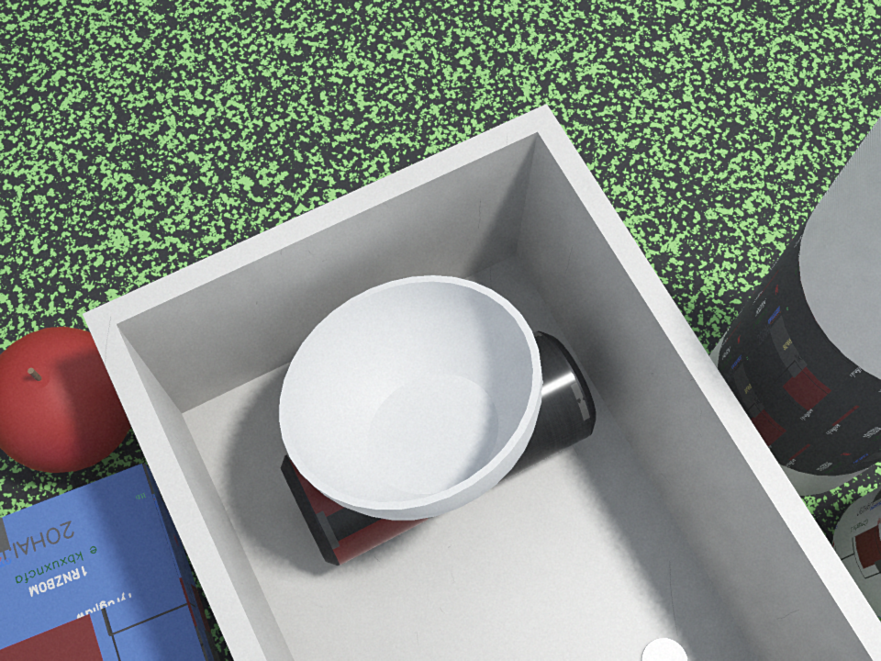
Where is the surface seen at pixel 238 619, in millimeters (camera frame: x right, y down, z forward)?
(-69, 98, 371)

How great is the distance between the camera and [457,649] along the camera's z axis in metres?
0.481

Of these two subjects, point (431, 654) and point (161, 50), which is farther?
point (161, 50)

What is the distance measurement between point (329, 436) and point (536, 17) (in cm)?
28.4

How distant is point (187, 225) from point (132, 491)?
0.149 metres

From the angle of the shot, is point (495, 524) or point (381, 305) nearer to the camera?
point (381, 305)

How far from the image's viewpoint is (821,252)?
36.0cm

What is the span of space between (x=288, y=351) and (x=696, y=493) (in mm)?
196

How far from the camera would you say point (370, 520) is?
0.456 m

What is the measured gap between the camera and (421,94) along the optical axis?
58.6 cm

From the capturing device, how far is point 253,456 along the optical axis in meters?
0.511

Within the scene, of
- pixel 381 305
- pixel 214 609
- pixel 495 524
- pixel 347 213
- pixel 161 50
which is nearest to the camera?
pixel 214 609

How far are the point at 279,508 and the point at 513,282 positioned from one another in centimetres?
15.8

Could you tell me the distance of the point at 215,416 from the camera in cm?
51.8

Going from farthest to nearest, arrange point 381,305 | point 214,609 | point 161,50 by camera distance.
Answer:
1. point 161,50
2. point 381,305
3. point 214,609

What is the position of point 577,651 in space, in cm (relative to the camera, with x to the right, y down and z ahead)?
(6.0, 14.1, 48.2)

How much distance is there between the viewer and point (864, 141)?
341 mm

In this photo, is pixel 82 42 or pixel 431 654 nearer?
pixel 431 654

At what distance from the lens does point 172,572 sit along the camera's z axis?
462 millimetres

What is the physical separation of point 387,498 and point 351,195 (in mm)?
120

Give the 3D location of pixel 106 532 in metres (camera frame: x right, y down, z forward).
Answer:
(-0.142, 0.086, 0.467)

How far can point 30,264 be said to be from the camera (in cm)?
54.8

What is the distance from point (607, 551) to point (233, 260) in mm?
215
